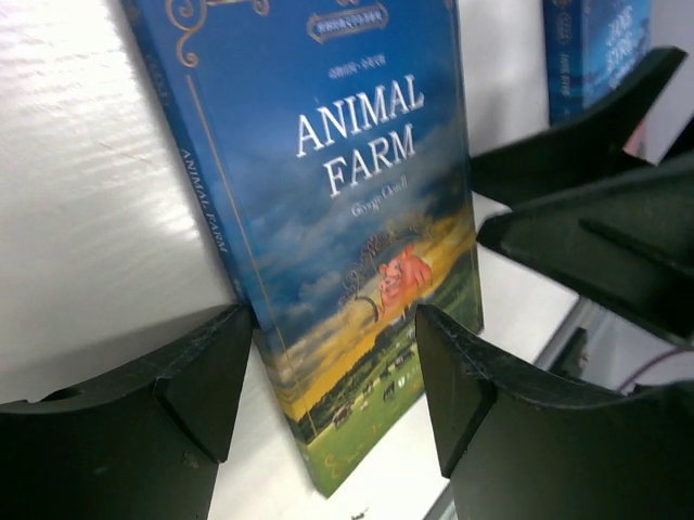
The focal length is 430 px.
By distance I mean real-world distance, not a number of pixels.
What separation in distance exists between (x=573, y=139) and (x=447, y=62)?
3.24 inches

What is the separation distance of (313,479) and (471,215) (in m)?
0.16

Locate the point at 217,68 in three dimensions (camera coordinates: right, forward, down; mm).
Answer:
(-37, 118, -55)

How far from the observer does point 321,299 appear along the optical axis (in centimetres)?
16.6

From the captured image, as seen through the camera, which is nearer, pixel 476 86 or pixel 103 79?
pixel 103 79

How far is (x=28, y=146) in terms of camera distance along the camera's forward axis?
99mm

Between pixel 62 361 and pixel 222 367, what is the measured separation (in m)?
0.04

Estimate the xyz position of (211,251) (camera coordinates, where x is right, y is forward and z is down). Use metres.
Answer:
(-0.045, 0.139, -0.005)

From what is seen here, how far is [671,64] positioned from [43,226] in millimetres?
268

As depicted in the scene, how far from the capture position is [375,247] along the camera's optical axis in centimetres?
18.3

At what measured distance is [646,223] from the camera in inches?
5.59

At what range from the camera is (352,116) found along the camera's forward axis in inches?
6.18

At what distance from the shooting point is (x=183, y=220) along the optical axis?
0.426ft

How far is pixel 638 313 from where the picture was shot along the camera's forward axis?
154mm

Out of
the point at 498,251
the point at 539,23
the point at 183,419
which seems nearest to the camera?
the point at 183,419

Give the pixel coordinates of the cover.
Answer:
[358, 184]

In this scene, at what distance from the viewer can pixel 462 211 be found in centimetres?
22.8

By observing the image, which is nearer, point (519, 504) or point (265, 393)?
point (519, 504)
